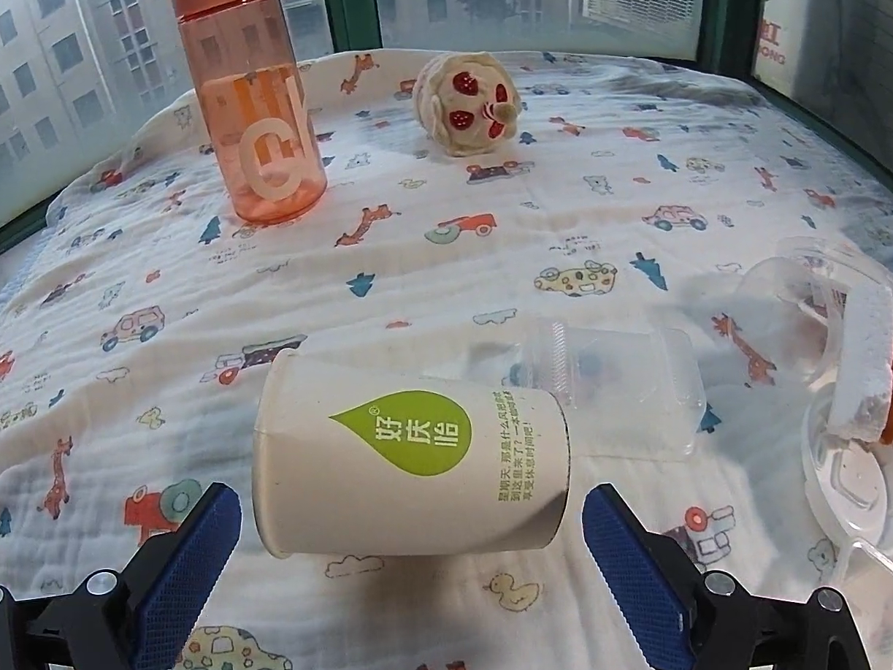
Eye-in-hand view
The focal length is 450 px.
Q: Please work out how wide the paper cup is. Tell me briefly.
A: To fit around the paper cup, the fingers should spread 5.0 cm.
